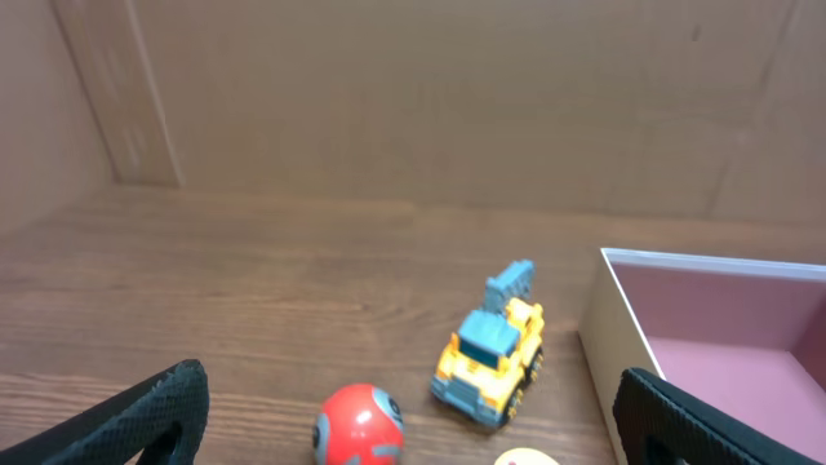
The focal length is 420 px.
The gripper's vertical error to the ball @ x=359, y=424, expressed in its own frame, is 13.8 cm down.
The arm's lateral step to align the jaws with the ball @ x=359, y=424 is 3.2 cm to the left.
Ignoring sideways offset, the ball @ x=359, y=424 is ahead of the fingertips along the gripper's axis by 10.2 cm.
